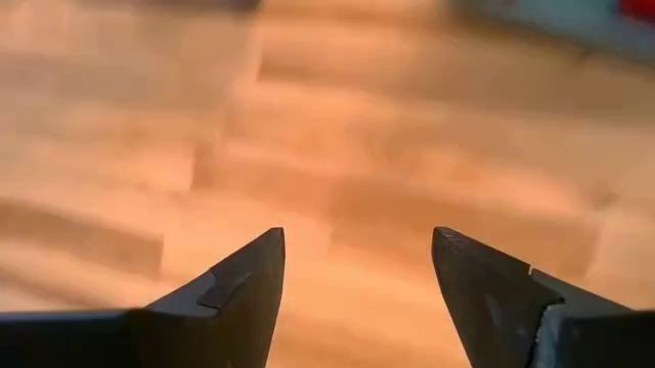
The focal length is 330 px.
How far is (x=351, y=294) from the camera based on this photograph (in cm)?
24.4

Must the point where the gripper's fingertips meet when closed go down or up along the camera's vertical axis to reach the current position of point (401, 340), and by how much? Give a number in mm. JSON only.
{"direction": "down", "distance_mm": 95}

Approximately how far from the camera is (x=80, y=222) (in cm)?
28.9

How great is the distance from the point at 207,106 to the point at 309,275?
5.97 inches

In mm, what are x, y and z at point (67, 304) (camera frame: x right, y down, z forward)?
(-244, 110, 299)

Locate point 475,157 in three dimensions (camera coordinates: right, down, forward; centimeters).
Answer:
(9.4, -1.7, 21.9)

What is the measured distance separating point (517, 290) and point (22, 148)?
39.7 cm

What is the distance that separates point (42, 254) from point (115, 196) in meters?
0.099

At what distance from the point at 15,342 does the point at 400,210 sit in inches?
8.38

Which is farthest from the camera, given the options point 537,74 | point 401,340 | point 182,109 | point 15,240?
point 15,240

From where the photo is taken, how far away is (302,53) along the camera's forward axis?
0.779ft

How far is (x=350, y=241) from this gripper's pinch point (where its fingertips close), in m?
0.134

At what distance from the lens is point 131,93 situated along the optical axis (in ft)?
0.882

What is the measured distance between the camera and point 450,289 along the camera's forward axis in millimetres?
93

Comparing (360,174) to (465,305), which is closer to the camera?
(465,305)

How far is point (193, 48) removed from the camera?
25.4 centimetres

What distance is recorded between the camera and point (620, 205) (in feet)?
0.670

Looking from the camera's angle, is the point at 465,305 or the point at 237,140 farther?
the point at 237,140

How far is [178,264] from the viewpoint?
0.892ft

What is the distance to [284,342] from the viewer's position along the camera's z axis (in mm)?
258

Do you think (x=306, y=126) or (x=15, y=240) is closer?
(x=306, y=126)

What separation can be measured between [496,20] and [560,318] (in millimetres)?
210

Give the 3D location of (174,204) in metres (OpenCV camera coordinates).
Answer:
(-0.130, 0.017, 0.268)

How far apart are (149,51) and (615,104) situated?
1.083 ft

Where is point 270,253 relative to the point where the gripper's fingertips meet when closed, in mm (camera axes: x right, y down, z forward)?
(-27, -1, -25)

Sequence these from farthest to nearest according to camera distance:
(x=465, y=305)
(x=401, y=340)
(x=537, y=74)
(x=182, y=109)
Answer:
(x=182, y=109)
(x=401, y=340)
(x=537, y=74)
(x=465, y=305)

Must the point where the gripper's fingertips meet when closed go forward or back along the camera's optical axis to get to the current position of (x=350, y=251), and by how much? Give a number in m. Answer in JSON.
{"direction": "forward", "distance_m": 0.132}
